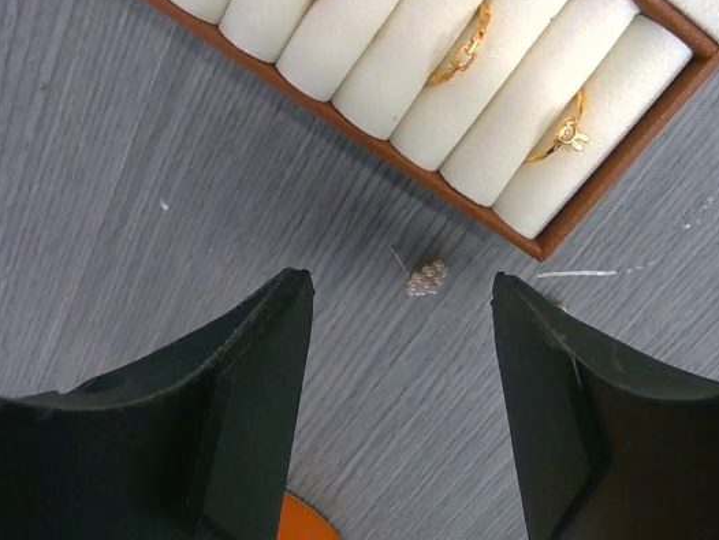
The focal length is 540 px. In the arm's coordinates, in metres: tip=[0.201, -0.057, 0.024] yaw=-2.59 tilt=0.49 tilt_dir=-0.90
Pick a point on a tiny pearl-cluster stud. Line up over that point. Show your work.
Tiny pearl-cluster stud: at (428, 278)
Spot straight below the gripper: (404, 256)
Gap right in the image ≈ 0.008 m
Gap up in the image ≈ -0.002 m
Image right, in the arm's axes = (cos(yaw), sin(yaw)) = (cos(-2.59), sin(-2.59)) = (-0.852, -0.524)
Image up, in the arm's axes = (-sin(yaw), cos(yaw)) = (0.524, -0.852)
Move = gap right * image right + gap up * image up = 0.008 * (-0.852, -0.524) + (-0.002) * (0.524, -0.852) = (-0.008, -0.002) m
Target = tip + move = (0.201, -0.057) + (-0.008, -0.002) = (0.193, -0.059) m
Distance to move = sqrt((-0.008)^2 + (-0.002)^2) = 0.008 m
Lined up before the move (within 0.02 m)? 0.008 < 0.02, so yes
